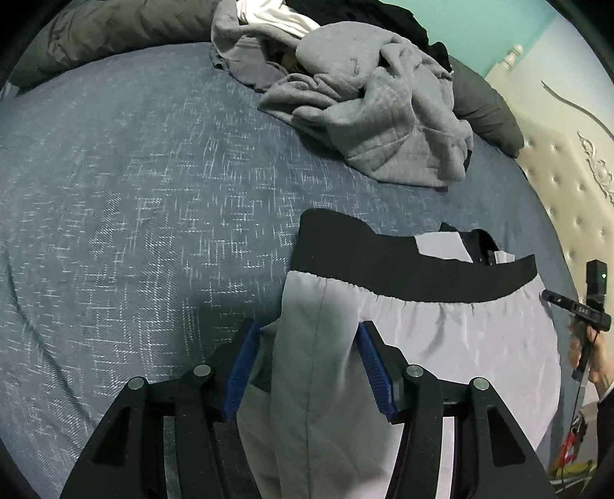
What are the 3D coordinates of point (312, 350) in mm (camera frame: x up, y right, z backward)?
(-45, 2, -123)

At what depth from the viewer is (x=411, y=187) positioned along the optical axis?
264 mm

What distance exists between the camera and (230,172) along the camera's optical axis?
16.9cm

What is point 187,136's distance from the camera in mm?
169

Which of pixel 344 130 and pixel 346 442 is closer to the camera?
pixel 346 442

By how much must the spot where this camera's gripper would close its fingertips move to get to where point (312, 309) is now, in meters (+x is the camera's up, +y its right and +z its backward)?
(0.011, 0.002, -0.004)

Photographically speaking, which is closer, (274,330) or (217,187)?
(274,330)

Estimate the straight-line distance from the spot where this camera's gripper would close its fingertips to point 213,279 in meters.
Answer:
0.063

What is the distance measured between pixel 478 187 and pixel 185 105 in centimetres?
51.6

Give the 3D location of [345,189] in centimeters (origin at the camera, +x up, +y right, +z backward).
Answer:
(7.1, 3.3, -21.1)

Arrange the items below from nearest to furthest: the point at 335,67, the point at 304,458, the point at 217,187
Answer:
the point at 304,458 → the point at 217,187 → the point at 335,67

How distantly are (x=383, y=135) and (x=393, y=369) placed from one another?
212 mm

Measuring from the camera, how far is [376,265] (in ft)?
0.543

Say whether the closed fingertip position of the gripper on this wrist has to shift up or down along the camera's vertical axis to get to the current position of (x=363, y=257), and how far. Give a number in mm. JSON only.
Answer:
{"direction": "up", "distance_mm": 41}

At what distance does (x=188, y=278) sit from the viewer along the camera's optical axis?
0.128 metres

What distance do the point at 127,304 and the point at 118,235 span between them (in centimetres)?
4.8

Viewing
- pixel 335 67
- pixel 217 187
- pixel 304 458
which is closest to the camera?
pixel 304 458

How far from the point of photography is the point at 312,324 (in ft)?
0.427

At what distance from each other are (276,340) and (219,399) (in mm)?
62

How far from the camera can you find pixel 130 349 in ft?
0.323

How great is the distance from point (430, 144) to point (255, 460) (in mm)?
335

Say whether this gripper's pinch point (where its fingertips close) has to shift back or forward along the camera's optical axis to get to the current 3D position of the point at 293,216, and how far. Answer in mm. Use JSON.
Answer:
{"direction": "forward", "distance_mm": 44}

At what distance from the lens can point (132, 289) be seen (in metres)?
0.112

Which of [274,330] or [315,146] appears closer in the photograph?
[274,330]

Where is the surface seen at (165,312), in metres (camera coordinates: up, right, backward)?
(-0.026, -0.080, -0.115)

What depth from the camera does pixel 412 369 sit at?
75 mm

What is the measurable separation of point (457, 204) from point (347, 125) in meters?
0.229
